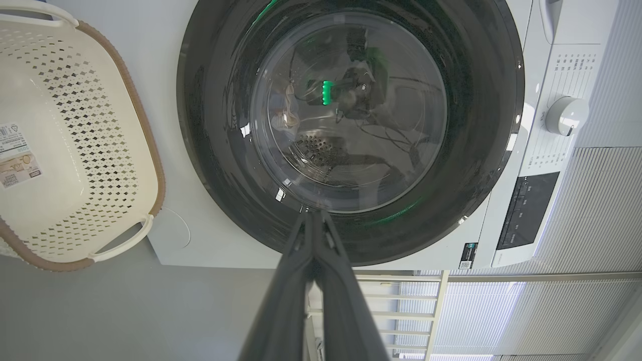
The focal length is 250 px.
How far is it from the spot at <300, 149> over to the spot at <223, 320> (m)? Just the number.
0.749
The spot at <263, 113> and the spot at <200, 79>: distance (m)? Just the number.
0.094
For this image, determine the depth of the spot at <200, 79>. I need it in m. Just the number.
0.318
Estimate depth: the spot at <223, 320>. I need it in m. Just the number.
0.819
What's the camera depth reading for the spot at <300, 149> (m)? Just the number.
0.392
Where along the depth axis is the spot at <357, 44>, counting from the camera (m)? Just the number.
0.326
